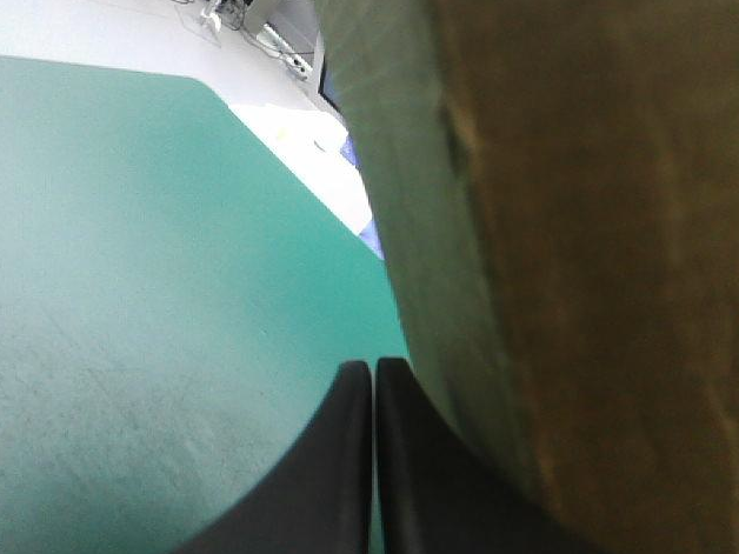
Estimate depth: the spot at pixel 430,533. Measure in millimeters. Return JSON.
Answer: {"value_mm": 63}
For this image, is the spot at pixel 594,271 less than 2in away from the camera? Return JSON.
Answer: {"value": false}
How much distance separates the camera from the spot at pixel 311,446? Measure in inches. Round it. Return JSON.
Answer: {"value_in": 3}
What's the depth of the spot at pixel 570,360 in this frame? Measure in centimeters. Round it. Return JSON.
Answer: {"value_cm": 7}
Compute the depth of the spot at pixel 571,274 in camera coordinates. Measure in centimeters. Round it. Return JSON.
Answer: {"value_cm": 7}
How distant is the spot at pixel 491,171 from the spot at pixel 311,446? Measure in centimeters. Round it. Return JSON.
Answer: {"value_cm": 5}
